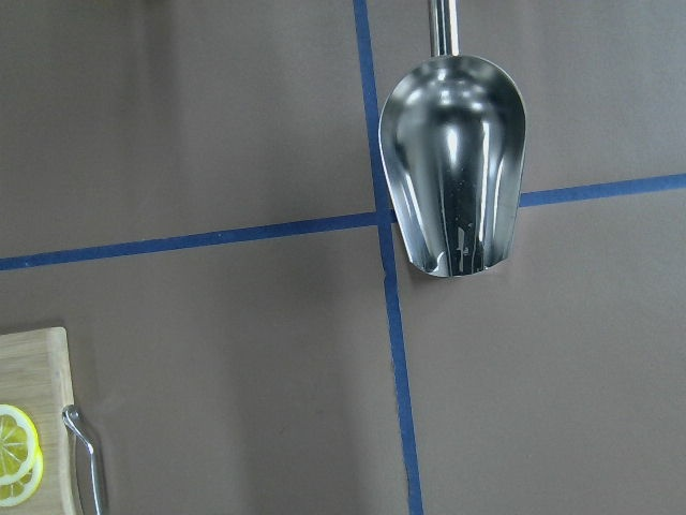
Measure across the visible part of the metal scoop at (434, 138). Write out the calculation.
Actual span ~ 9.5 cm
Edge pixels: (378, 138), (524, 138)
Span in pixels = 524 - 378 = 146 px
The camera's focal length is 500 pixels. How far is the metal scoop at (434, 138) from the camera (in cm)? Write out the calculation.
Distance = focal length * actual span / span in pixels = 500 * 9.5 / 146 = 32.5 cm
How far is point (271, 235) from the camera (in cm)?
38.0
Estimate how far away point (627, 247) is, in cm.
35.2
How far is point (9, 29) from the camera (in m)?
0.412
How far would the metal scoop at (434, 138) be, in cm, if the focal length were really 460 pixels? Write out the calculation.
Distance = focal length * actual span / span in pixels = 460 * 9.5 / 146 = 29.9 cm
